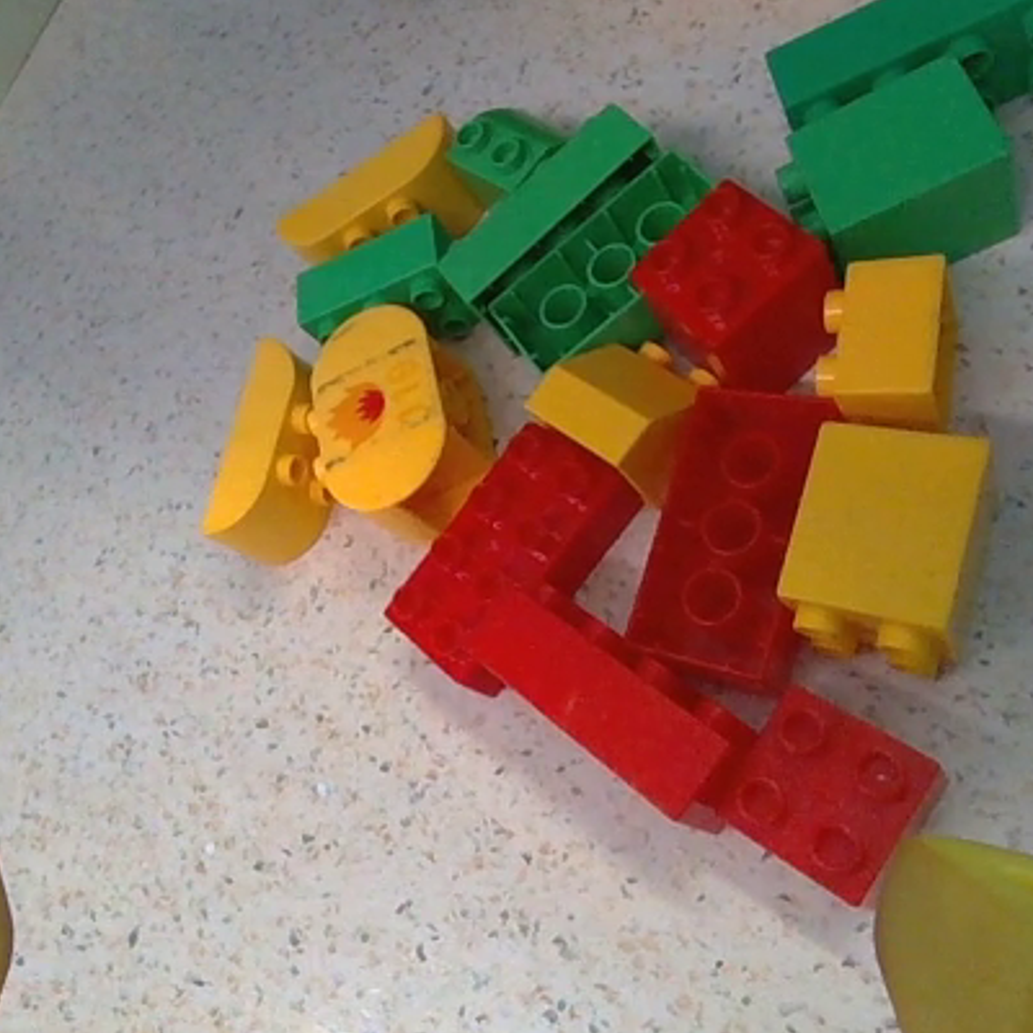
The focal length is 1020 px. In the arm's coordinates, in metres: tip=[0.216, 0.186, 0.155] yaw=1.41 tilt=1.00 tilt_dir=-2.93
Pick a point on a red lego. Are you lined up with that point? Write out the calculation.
Red lego: at (711, 613)
Spot straight below the gripper: (788, 944)
Error right in the image ≈ -0.002 m
Error up in the image ≈ 0.066 m
Image right, in the arm's axes = (cos(yaw), sin(yaw)) = (cos(1.41), sin(1.41)) = (0.160, 0.987)
Image up, in the arm's axes = (-sin(yaw), cos(yaw)) = (-0.987, 0.160)
Move = error right · image right + error up · image up = -0.002 · (0.160, 0.987) + 0.066 · (-0.987, 0.160) = (-0.065, 0.009) m
Goal = tip + move = (0.216, 0.186) + (-0.065, 0.009) = (0.151, 0.195) m
Length of the move = √((-0.065)² + 0.009²) = 0.066 m
Lined up (within 0.02 m)? 0.066 ≥ 0.02, so no
